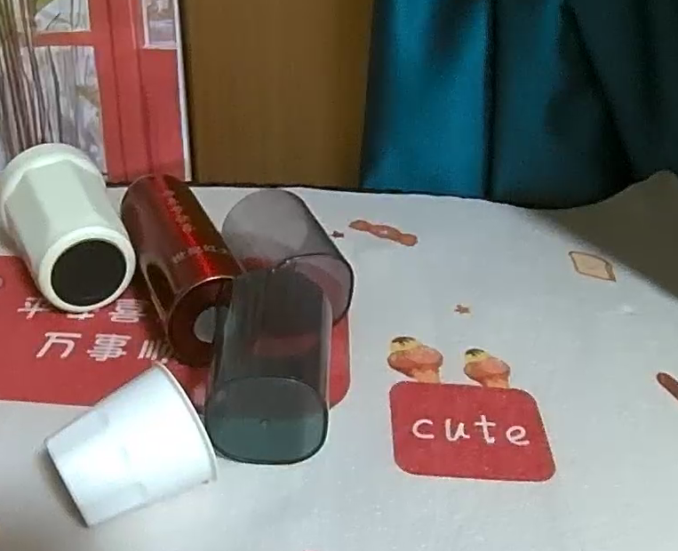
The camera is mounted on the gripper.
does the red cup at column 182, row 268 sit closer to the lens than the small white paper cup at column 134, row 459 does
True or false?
false

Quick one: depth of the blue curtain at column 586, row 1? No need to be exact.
around 48 cm

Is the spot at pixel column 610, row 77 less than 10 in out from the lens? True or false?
false

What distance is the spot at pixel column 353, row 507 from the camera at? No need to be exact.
around 31 cm

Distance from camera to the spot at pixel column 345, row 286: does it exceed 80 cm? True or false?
false

